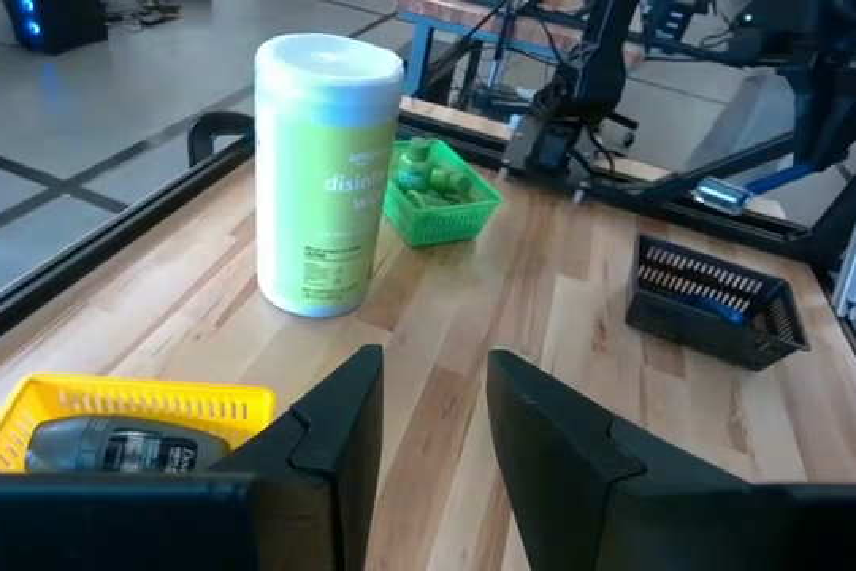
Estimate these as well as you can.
fingertip move to the yellow tray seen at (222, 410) - Left by 119 mm, down by 131 mm, forward by 188 mm
